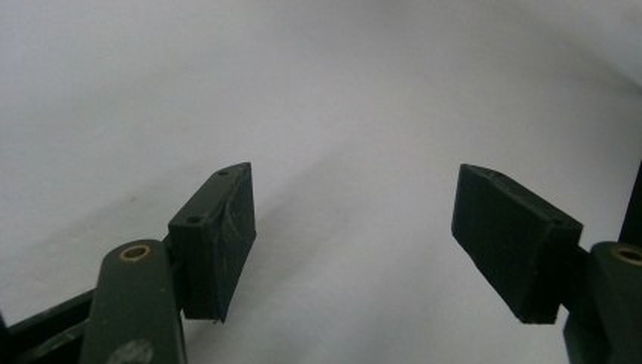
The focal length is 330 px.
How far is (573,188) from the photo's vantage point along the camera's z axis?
0.686 ft

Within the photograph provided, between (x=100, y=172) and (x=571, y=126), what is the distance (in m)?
0.291

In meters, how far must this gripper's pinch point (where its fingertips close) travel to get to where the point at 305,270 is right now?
0.042

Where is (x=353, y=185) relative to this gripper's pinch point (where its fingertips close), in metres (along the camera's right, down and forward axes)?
(0.005, 0.000, 0.044)

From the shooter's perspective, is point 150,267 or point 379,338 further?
point 379,338

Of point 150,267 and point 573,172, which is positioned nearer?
point 150,267

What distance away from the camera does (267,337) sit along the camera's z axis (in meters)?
0.117

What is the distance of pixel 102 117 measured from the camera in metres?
0.129

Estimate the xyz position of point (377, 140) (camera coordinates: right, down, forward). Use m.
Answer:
(0.029, -0.022, 0.172)

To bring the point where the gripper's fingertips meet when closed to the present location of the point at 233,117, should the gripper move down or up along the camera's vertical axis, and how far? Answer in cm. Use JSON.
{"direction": "up", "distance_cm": 3.1}

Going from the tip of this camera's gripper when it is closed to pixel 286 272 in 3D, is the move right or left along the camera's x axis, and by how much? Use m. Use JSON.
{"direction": "left", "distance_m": 0.023}

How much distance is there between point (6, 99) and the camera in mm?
120

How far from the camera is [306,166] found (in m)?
0.152

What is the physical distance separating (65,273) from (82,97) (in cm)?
6.9

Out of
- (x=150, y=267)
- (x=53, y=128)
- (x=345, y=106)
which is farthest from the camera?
(x=345, y=106)

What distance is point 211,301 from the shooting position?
0.070 m

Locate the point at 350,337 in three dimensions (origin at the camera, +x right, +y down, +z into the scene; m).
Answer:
(0.011, 0.060, 0.127)

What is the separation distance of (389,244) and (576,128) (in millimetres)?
192

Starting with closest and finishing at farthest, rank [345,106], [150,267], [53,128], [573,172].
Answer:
1. [150,267]
2. [53,128]
3. [345,106]
4. [573,172]

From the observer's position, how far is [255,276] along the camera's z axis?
0.409 feet

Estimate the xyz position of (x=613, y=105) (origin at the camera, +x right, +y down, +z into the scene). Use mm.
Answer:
(242, -63, 270)

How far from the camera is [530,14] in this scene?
11.27 inches

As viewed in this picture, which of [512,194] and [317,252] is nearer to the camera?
[512,194]

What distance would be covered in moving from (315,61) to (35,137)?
5.04 inches

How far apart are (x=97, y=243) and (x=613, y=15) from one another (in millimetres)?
483

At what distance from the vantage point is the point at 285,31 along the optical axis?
182mm

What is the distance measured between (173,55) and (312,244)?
0.354 ft
